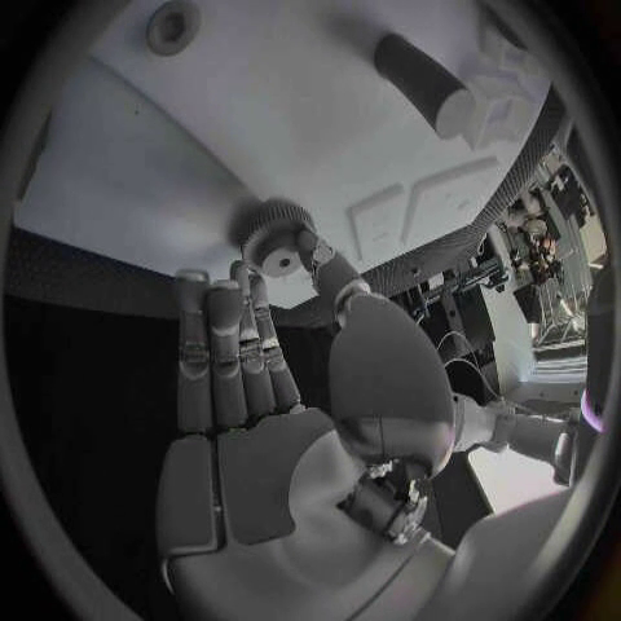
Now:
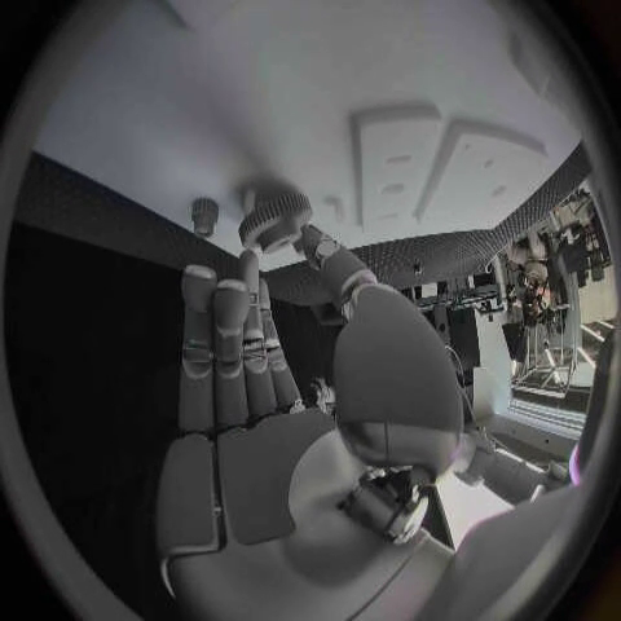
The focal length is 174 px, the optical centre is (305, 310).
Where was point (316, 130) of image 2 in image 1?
[325, 219]
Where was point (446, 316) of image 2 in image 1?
[454, 301]
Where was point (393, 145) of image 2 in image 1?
[376, 213]
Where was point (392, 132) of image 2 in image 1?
[373, 207]
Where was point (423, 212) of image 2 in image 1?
[407, 236]
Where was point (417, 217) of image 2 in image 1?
[403, 241]
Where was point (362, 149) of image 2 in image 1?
[356, 222]
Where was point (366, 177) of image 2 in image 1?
[360, 234]
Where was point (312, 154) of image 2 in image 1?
[323, 231]
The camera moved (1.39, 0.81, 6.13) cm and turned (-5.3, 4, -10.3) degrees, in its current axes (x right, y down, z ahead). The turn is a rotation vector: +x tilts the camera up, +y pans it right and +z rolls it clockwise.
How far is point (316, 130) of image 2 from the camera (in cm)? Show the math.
Same point in image 1: (325, 219)
Lens distortion: too large to triangulate
Depth by eye ≈ 7.9 cm
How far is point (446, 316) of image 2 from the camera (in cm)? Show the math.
Same point in image 1: (454, 301)
Lens distortion: too large to triangulate
Depth by eye ≈ 85.5 cm
